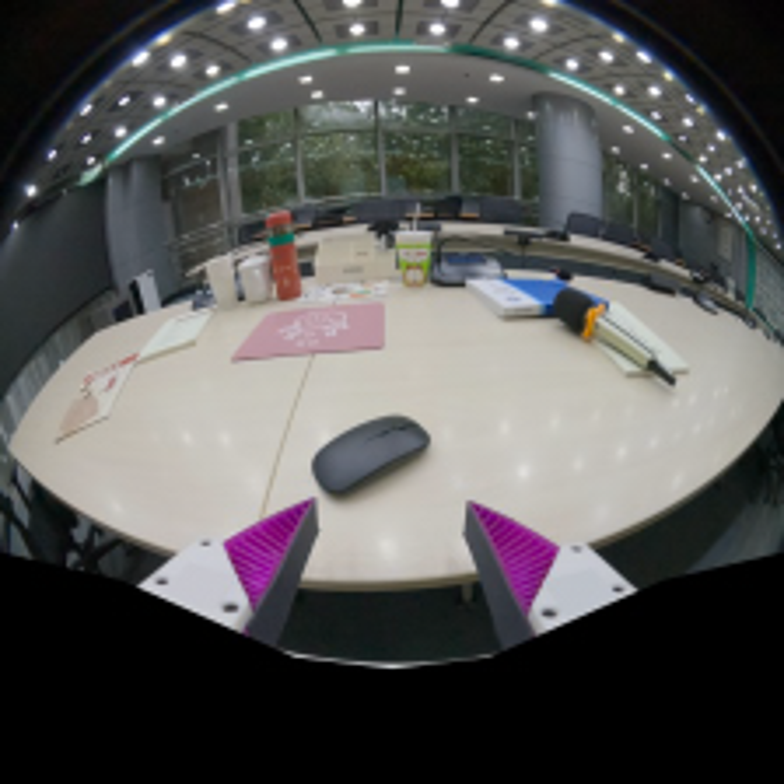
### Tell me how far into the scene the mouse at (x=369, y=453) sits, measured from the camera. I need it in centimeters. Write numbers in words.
twenty-six centimetres

